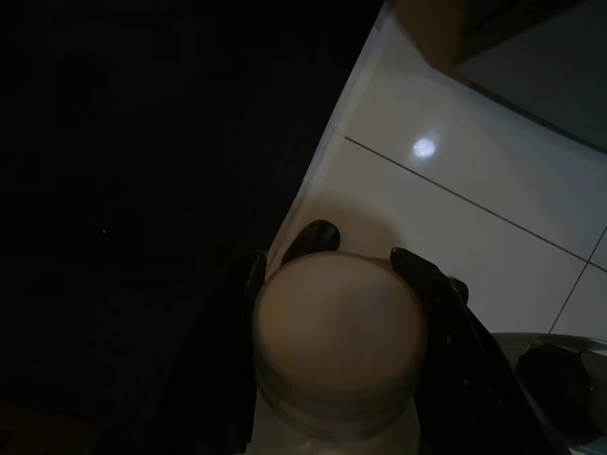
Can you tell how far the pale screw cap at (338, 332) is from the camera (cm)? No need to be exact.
8 centimeters or so.
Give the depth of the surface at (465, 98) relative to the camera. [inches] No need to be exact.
Estimated at 27 inches.
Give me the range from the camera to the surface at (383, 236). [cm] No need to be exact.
Estimated at 69 centimeters.
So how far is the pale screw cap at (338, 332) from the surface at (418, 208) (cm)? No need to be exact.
Straight line: 65 centimeters.
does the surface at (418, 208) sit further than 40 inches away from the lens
No.
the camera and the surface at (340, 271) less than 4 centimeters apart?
No.
